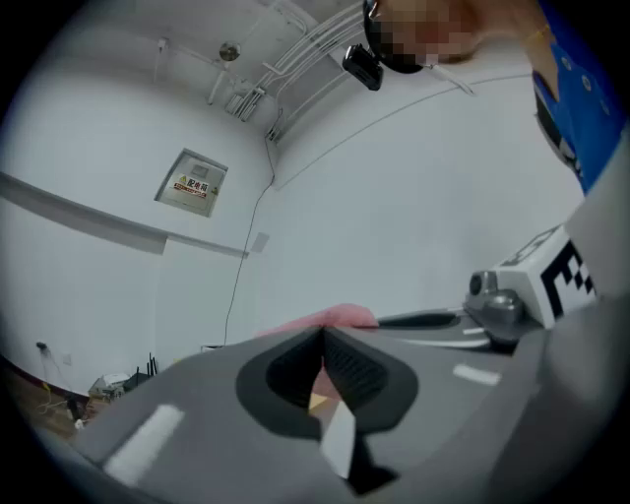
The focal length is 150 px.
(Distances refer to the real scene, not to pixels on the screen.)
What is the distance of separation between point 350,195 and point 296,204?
47.2cm

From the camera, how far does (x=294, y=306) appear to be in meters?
0.856

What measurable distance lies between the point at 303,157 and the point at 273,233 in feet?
2.420

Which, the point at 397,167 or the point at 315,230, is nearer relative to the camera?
the point at 397,167

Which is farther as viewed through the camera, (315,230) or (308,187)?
(308,187)

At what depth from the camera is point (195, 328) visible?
0.864 meters

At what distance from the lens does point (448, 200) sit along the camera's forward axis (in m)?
0.438

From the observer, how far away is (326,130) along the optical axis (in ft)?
3.534

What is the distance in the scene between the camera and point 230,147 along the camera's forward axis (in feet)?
3.985

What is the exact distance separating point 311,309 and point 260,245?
781 millimetres

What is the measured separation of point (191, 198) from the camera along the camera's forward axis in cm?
96.2

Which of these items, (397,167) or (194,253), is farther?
(194,253)

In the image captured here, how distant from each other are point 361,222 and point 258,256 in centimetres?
100.0

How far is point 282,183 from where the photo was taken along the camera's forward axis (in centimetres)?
135.1

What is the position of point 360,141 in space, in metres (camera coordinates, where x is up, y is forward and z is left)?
(0.708, 0.797, -0.281)

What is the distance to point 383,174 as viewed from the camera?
65.1cm

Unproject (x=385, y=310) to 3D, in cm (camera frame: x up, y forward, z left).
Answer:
(-22.4, 52.1, -26.4)
